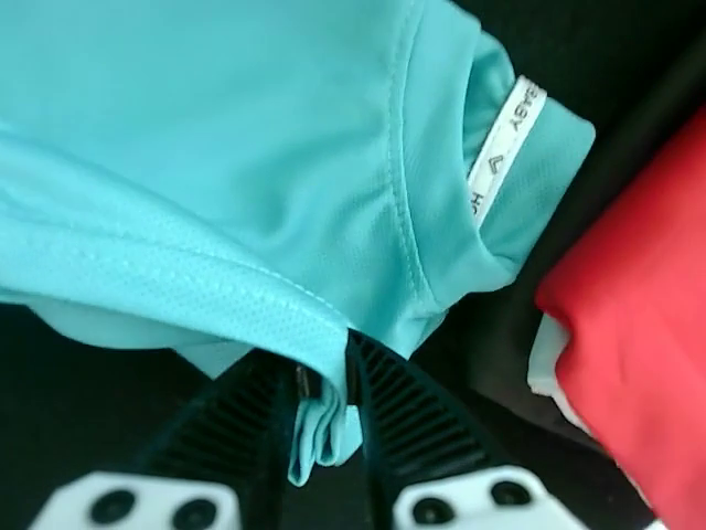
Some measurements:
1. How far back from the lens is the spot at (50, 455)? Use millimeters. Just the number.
172
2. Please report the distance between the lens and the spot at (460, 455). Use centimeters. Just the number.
8.6
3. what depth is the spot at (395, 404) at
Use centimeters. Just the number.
9.8
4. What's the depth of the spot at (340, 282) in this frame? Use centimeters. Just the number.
15.0
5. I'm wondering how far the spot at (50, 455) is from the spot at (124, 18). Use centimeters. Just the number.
14.4
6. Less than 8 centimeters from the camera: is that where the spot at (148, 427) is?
No
